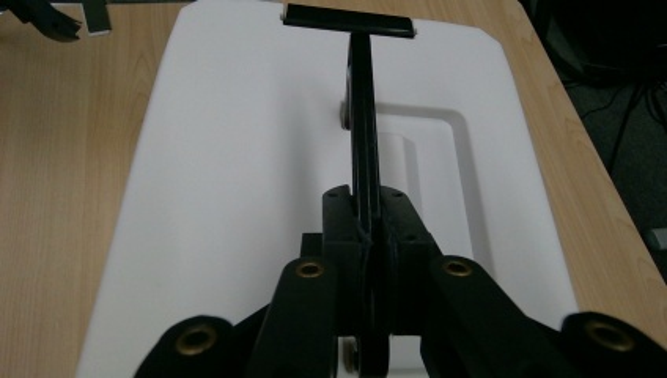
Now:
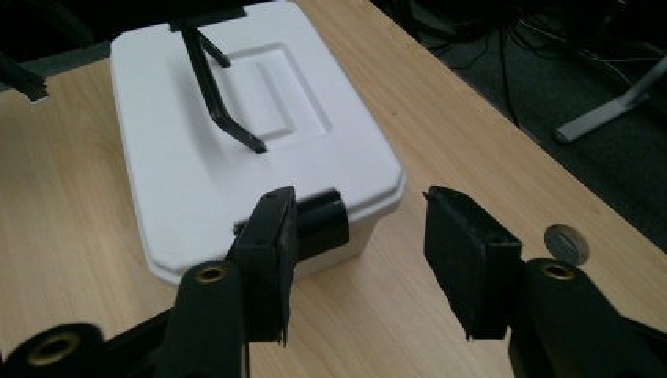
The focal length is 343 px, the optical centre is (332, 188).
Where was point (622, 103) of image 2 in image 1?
out of view
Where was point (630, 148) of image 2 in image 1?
out of view
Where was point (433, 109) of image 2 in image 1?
[571, 231]
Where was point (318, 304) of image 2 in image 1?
out of view
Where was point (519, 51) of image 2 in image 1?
[648, 120]
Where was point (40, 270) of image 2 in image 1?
[21, 274]
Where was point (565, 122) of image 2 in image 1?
[665, 224]
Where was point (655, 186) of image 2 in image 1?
out of view
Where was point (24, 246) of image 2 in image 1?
[15, 233]
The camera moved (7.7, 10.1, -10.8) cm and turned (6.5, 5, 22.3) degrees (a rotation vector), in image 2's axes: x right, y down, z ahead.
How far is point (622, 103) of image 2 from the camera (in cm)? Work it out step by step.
In image 1: out of view, so can't triangulate
Estimated depth ≈ 132.0 cm
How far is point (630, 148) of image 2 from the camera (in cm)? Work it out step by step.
In image 1: out of view, so can't triangulate
Estimated depth ≈ 127.3 cm
